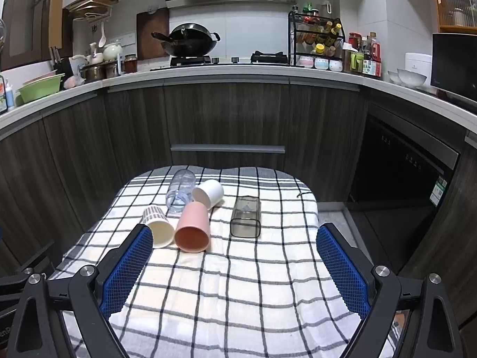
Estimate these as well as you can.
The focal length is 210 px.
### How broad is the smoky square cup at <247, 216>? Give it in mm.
About 73 mm.

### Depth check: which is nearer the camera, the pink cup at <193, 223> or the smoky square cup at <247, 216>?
The pink cup.

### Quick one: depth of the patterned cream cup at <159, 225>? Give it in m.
About 0.423 m.

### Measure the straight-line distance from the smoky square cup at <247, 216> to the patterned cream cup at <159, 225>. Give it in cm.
About 21.9 cm.

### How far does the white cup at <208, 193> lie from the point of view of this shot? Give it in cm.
About 52.6 cm.

